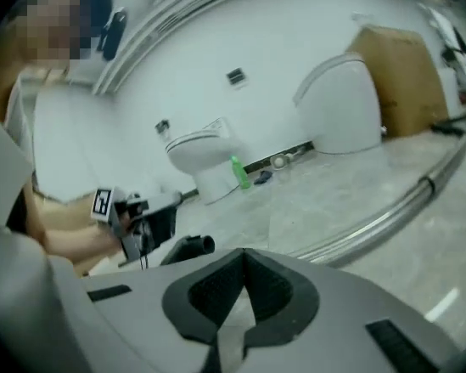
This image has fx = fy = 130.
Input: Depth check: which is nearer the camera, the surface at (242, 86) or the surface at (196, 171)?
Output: The surface at (196, 171).
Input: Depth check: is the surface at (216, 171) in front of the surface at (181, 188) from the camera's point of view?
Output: Yes.
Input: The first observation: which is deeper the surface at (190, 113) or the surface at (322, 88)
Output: The surface at (190, 113).
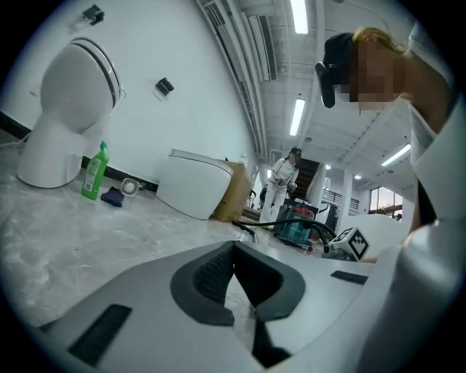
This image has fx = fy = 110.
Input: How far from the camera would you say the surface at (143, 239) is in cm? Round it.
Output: 27 cm.
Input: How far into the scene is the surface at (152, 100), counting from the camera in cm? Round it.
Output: 77 cm.
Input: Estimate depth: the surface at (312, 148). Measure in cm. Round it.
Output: 321 cm.
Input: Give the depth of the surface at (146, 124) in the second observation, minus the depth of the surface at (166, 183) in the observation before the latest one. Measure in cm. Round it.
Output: -103 cm.
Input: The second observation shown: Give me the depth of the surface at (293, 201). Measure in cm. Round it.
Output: 278 cm.
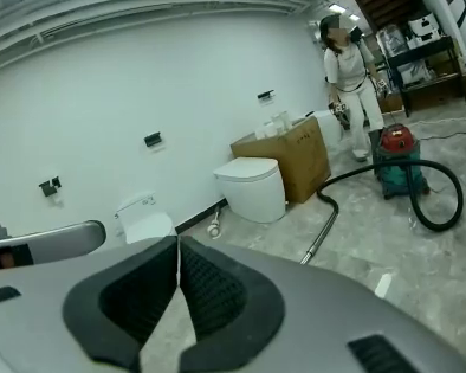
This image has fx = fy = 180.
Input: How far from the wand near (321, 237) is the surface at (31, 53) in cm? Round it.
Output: 305 cm.
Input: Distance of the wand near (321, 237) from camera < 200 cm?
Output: Yes.
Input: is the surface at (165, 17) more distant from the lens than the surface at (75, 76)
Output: Yes.
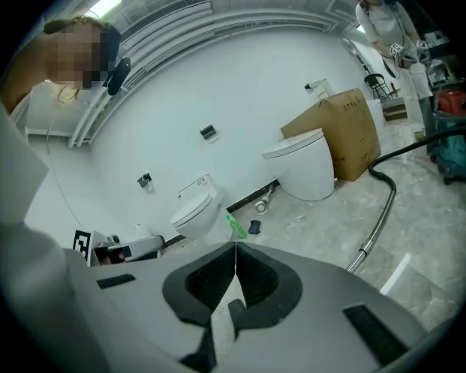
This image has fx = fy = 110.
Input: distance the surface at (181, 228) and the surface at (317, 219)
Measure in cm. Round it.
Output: 86 cm.
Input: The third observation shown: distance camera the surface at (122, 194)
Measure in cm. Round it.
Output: 154 cm.
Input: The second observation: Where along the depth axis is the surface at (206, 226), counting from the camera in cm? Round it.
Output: 72 cm.
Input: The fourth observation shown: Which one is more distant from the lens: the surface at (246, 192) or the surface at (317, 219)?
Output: The surface at (246, 192).
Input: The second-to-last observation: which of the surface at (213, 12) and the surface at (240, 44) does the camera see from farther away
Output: The surface at (240, 44).
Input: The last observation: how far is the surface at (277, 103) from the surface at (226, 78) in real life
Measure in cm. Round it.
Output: 79 cm.
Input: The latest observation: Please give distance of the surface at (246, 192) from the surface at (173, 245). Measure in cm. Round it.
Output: 139 cm.
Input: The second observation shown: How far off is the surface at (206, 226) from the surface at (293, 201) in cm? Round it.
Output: 278 cm.
